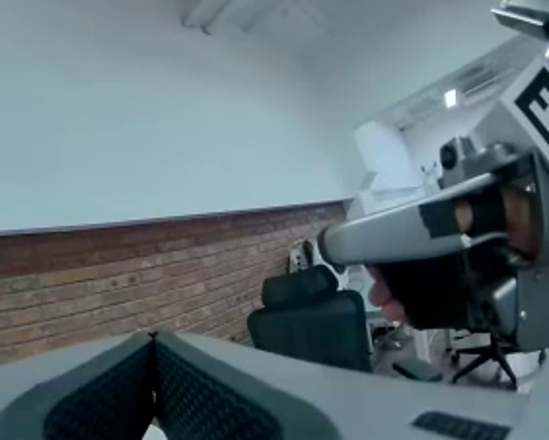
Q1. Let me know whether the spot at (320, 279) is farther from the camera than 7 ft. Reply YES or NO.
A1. NO

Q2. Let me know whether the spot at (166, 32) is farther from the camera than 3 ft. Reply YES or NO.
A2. YES

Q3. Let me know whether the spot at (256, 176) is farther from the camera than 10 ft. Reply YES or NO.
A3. NO

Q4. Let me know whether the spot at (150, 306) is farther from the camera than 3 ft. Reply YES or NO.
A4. YES

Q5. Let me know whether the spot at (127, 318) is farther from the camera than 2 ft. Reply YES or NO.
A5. YES

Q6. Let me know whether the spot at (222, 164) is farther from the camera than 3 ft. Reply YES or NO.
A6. YES

